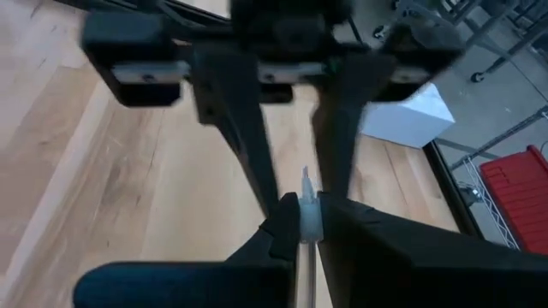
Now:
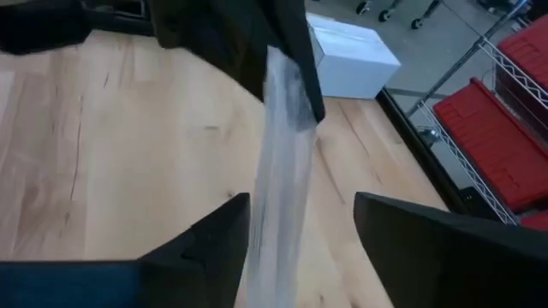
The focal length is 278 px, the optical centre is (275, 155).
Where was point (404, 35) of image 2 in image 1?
[463, 88]
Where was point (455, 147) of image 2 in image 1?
[497, 213]
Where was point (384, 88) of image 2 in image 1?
[433, 141]
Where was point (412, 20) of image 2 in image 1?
[472, 73]
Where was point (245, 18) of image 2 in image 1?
moved
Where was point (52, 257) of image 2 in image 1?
[122, 229]
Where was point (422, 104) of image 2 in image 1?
[468, 161]
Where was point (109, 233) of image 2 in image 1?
[167, 221]
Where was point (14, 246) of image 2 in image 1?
[97, 213]
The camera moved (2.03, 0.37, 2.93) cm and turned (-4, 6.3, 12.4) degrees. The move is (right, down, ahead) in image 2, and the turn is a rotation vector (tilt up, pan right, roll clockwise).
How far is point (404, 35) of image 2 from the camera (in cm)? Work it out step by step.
In image 1: (463, 88)
Lens distortion: small
Without the rotation = (463, 88) rotated by (4, -6.3, -12.4) degrees = (406, 38)
Disparity in y = 38 - 35 = 3 px, too small to triangulate
Depth by eye: about 305.5 cm
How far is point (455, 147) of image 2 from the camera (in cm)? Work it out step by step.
In image 1: (497, 213)
Lens distortion: small
Without the rotation = (497, 213) rotated by (4, -6.3, -12.4) degrees = (454, 148)
Disparity in x = 454 - 455 = -1 px, too small to triangulate
Depth by eye: about 121.9 cm
